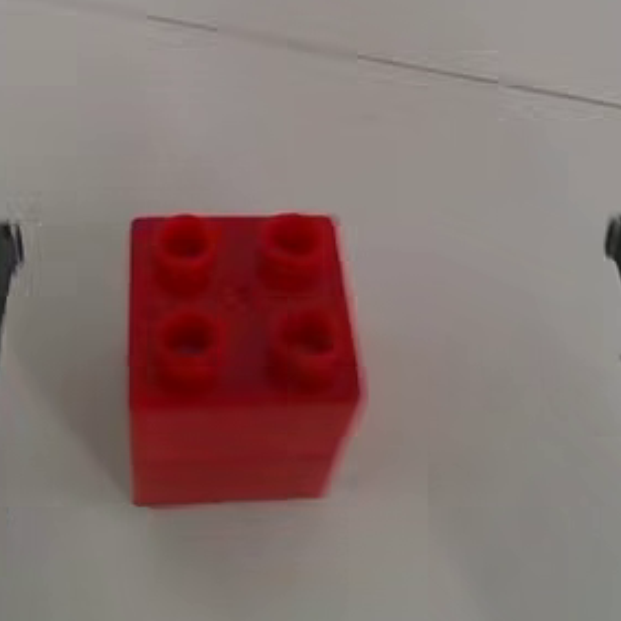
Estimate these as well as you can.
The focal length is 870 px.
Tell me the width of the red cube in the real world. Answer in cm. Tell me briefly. Roughly 3.4 cm.
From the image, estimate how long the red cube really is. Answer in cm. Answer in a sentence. It measures roughly 4.7 cm.
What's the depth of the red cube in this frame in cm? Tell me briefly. Roughly 12.6 cm.
